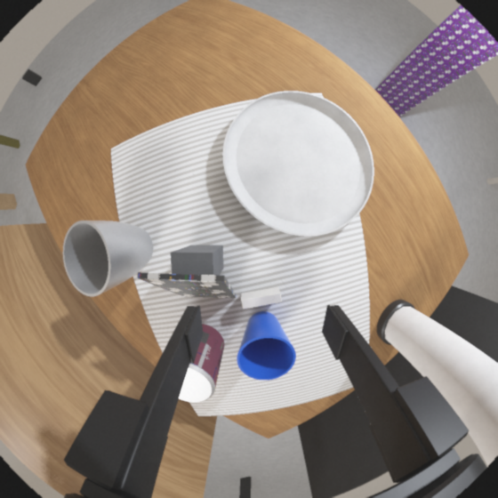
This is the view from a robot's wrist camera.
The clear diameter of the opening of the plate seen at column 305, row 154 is 223mm.
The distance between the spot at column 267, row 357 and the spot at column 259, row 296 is 91mm.
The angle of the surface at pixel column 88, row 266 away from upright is 2°.
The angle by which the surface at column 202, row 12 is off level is 0°.
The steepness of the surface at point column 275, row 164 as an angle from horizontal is 0°.
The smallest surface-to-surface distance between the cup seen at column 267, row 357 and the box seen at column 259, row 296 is 18mm.
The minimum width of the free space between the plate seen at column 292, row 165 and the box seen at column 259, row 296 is 81mm.
